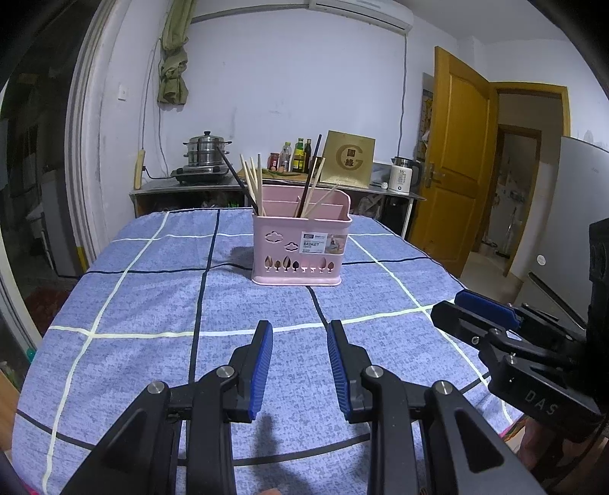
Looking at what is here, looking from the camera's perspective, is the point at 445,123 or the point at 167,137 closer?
the point at 445,123

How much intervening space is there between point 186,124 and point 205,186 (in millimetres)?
710

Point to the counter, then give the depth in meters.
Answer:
(145, 312), 0.262 meters

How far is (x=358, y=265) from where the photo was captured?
0.450m

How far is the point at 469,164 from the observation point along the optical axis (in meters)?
1.375

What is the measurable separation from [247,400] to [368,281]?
35.2 cm

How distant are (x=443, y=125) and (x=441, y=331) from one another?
1.623m

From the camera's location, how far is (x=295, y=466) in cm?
13.7

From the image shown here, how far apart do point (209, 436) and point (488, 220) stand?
3.829 meters

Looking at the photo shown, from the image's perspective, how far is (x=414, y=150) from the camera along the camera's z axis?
1.637 m

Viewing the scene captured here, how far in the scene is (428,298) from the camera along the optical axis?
0.364 m

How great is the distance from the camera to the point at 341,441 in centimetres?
16.0

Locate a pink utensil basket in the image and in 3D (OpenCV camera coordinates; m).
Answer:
(301, 253), at (-0.001, -0.019, 0.351)

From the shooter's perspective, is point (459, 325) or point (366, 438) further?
point (366, 438)

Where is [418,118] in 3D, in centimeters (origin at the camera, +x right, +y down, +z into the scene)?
(97.5, -123.8, 149.7)

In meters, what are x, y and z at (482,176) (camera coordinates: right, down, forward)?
(1.541, -0.767, 1.449)

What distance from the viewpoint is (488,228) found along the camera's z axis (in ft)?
8.907

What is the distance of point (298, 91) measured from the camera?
133.9cm

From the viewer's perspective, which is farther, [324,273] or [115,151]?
[115,151]
